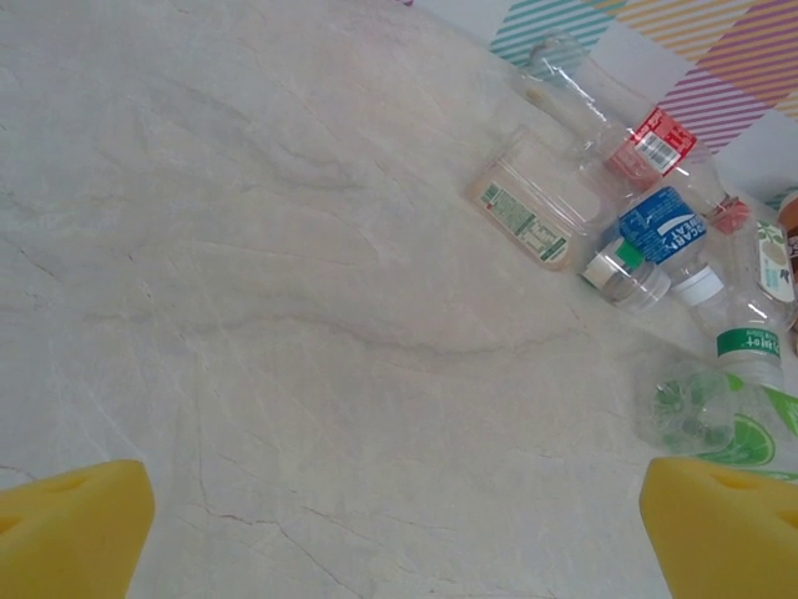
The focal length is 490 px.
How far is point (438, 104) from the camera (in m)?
0.431
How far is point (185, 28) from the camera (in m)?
0.381
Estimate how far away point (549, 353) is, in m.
0.352
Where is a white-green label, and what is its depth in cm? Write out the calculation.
Position in the image: (541, 237)
Opposite edges: (485, 192), (564, 255)
Span in the image = sqrt((564 - 485)^2 + (255 - 192)^2) = 101 px
Physical span ≈ 7.4 cm
Depth = focal length * physical span / span in the image = 490 * 7.4 / 101 = 35.9 cm
